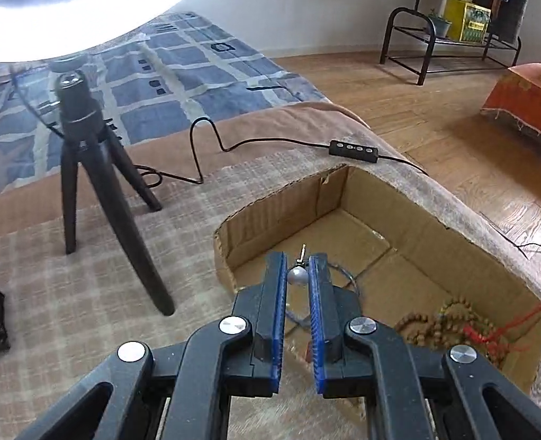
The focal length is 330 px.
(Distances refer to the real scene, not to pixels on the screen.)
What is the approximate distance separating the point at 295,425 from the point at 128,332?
154 mm

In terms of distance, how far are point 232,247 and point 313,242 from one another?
8.4cm

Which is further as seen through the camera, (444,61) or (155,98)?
(444,61)

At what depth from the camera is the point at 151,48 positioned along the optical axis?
80.2cm

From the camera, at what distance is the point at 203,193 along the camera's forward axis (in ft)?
1.235

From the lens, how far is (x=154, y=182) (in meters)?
0.384

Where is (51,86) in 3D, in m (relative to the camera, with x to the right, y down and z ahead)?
(-0.549, -0.303, 0.618)

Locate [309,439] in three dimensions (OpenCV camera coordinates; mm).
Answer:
(25, 162, 199)

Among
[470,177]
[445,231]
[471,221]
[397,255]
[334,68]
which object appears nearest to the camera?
[445,231]

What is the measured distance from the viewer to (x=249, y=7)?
1368 millimetres

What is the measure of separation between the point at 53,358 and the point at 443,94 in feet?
6.069

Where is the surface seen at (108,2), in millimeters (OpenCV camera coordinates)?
(-95, -117, 137)

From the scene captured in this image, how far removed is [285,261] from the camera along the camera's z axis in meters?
0.118

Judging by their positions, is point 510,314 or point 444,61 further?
point 444,61

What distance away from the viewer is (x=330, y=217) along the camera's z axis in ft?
1.145

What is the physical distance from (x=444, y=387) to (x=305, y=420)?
0.182 meters

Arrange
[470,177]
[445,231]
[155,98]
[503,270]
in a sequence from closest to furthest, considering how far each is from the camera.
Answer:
[503,270]
[445,231]
[155,98]
[470,177]

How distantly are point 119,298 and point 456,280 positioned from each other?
0.314 meters

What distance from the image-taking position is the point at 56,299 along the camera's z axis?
10.28 inches

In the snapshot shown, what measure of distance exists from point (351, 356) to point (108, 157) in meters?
0.210

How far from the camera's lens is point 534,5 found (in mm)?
1554

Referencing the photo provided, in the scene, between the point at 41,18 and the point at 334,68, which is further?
the point at 334,68

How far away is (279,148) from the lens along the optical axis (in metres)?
0.443
